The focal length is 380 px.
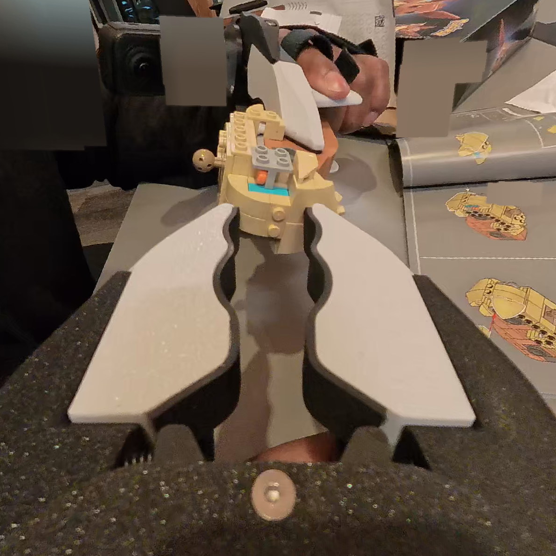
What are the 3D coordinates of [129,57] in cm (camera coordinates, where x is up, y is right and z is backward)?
(14.3, -9.5, -22.4)

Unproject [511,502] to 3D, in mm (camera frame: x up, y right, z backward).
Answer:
(-31, 33, -57)

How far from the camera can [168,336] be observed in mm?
79

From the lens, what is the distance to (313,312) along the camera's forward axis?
0.285 ft

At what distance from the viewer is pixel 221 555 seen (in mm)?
48

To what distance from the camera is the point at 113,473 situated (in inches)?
2.15

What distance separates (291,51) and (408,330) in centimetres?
18.8

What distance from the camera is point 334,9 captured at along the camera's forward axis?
1.305 feet

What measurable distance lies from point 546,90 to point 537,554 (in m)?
0.48

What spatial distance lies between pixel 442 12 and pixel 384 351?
1.770 feet

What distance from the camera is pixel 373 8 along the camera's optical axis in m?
0.37

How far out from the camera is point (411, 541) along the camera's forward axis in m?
0.05

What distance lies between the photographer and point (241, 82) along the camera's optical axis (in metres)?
0.24

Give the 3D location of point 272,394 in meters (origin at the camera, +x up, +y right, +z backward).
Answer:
(-0.064, -0.003, -0.223)

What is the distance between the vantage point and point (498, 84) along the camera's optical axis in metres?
0.43
